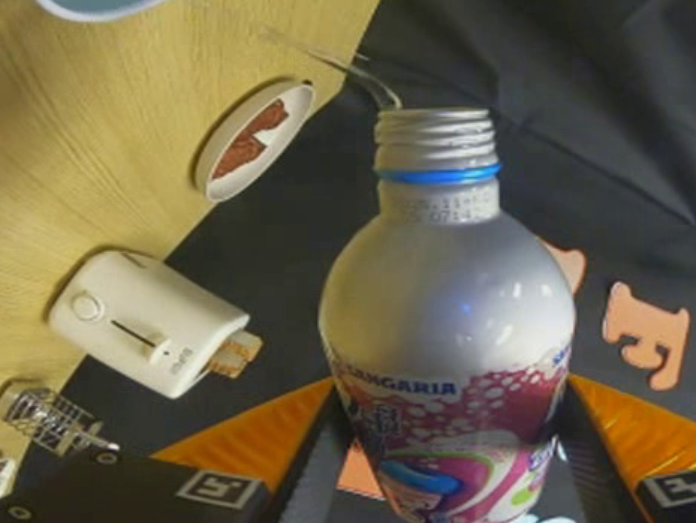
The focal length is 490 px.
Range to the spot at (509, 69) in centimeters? 79.0 cm, roughly.
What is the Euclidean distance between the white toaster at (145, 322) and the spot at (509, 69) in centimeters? Straight line: 75.5 cm.
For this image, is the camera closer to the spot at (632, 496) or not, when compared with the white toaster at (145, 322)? yes
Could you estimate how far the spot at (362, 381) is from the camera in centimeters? I'd estimate 11.6 cm.
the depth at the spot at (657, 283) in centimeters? The depth is 93.5 cm.
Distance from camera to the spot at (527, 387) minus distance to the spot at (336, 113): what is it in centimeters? Something like -75.8 cm.
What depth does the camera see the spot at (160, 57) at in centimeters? Maybe 29.7 cm.
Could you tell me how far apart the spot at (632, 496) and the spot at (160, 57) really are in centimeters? 36.1 cm or so.
